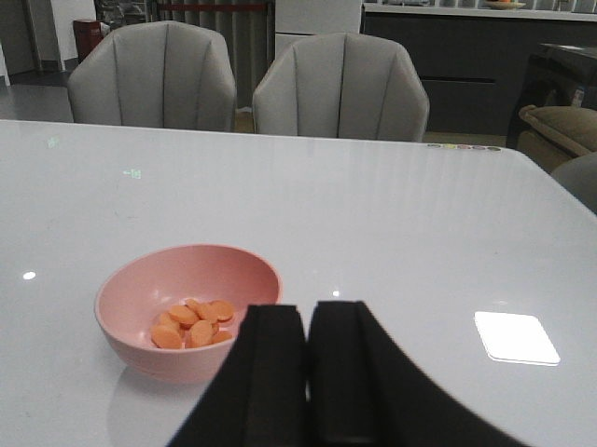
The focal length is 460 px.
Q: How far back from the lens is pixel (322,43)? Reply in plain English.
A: Seen from the camera, pixel (322,43) lies at a depth of 1.318 metres.
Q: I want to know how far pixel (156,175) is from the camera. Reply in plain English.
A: The range from the camera to pixel (156,175) is 0.705 metres.
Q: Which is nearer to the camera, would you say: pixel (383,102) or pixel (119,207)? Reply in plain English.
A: Out of pixel (383,102) and pixel (119,207), closest to the camera is pixel (119,207).
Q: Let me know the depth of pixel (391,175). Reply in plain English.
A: The distance from the camera to pixel (391,175) is 0.739 metres.
